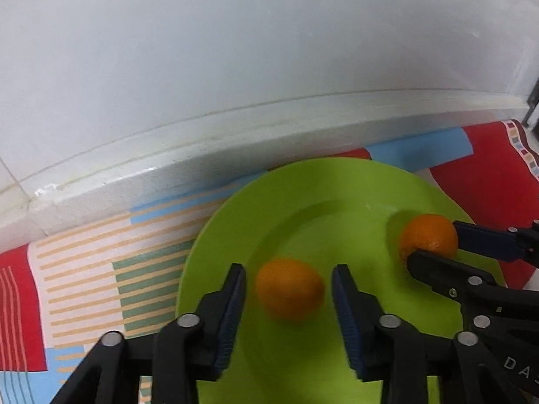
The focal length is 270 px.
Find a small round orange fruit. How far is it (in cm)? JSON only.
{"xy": [290, 289], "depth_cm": 11.4}
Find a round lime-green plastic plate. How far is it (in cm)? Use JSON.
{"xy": [290, 403], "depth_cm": 10.9}
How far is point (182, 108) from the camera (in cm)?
14.5
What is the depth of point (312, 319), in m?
0.141
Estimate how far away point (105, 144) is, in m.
0.136
